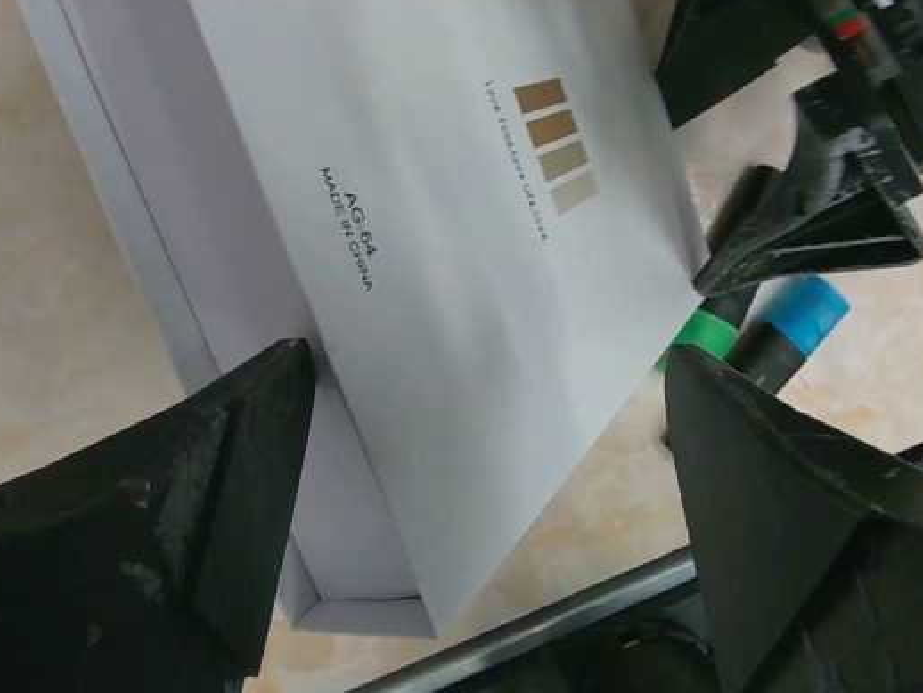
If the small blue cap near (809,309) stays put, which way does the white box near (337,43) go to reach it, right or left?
right
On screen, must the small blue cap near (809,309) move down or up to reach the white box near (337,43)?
up
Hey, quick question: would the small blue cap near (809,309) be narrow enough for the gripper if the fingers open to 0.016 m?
No
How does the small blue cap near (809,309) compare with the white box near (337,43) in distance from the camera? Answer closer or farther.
farther
